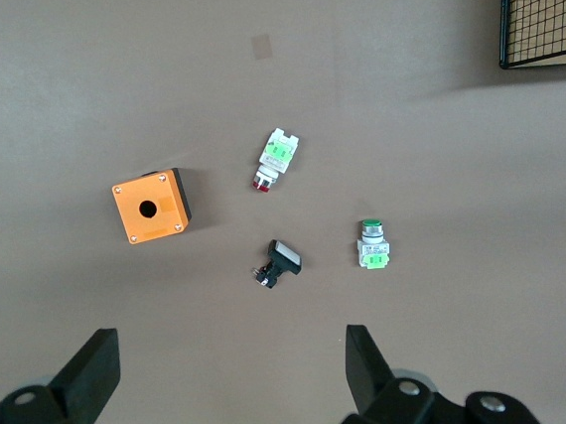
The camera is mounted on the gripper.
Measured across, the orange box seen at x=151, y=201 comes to 8.3 centimetres.
